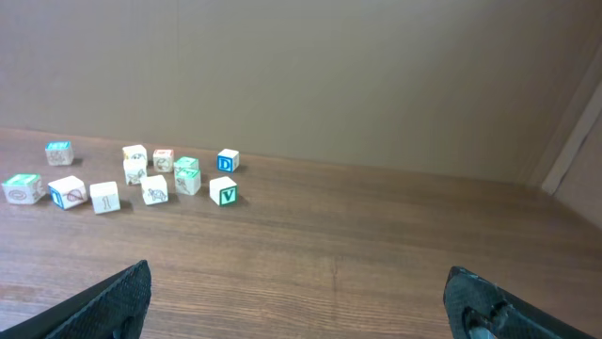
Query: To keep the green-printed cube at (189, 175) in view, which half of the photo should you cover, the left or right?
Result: right
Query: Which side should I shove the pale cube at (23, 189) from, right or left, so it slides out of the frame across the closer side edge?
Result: right
